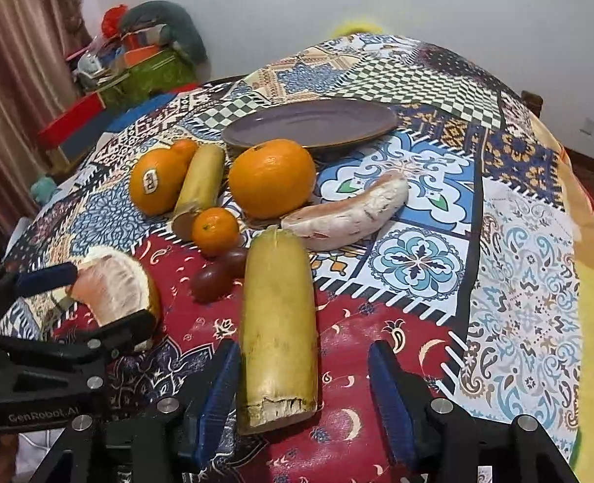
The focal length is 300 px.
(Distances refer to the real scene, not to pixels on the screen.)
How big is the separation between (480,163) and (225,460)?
31.9cm

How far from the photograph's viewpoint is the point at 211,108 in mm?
435

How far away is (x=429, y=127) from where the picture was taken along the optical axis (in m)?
0.294

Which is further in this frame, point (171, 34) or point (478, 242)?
point (171, 34)

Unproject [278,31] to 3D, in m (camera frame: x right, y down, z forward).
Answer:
(-0.099, -1.100, 1.305)

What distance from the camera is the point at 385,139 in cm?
28.2

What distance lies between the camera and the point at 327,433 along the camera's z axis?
0.370ft

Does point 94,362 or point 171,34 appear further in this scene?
point 171,34

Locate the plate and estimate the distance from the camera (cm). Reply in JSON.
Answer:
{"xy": [311, 123], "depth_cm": 34.4}

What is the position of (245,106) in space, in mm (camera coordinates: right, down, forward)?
(-76, -202, 418)

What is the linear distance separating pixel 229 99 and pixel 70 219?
12.57 inches

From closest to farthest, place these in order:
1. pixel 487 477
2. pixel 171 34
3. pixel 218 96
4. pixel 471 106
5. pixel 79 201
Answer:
pixel 487 477, pixel 79 201, pixel 471 106, pixel 218 96, pixel 171 34

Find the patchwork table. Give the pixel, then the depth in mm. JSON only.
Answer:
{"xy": [532, 253], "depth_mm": 184}

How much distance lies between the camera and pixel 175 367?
147 millimetres

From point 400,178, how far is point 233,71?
1714 millimetres

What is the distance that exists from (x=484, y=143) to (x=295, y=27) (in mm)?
1408

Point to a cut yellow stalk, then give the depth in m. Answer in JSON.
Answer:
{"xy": [279, 327], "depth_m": 0.129}

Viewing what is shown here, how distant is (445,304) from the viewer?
6.11 inches

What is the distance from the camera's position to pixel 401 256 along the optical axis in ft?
0.614

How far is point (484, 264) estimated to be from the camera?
0.173 metres
